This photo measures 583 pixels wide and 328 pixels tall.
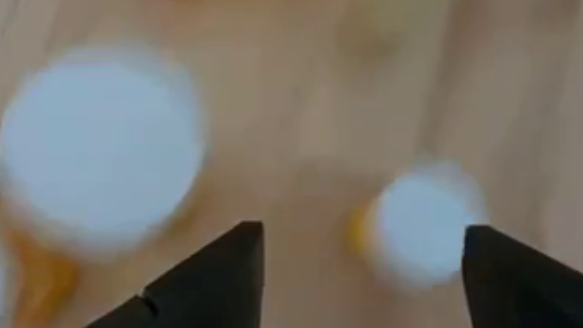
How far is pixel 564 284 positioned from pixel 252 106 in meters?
0.139

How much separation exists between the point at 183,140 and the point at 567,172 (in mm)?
146

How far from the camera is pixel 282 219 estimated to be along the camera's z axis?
19.8 centimetres

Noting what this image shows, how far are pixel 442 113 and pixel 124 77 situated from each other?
0.118 m

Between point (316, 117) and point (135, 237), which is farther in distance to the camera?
point (316, 117)

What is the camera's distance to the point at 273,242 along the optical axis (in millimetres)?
197

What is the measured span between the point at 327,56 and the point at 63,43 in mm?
91

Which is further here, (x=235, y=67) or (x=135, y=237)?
(x=235, y=67)

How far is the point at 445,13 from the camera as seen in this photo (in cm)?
21.2

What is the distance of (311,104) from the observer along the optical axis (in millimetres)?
204

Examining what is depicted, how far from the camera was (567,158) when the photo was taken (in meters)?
0.208

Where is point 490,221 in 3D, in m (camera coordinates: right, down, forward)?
(0.071, 0.020, 0.203)

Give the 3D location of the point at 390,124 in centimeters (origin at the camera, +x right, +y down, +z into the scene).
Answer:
(3.5, -1.4, 20.5)

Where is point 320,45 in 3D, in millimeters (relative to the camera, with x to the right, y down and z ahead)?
(11, -42, 207)

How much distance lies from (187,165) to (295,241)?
2.90 inches

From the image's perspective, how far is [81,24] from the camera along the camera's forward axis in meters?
0.202

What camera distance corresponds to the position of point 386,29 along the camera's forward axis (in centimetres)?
21.0

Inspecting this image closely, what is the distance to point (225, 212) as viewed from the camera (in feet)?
0.646

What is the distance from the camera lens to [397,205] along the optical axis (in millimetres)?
137

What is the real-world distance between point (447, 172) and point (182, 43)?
10.4cm
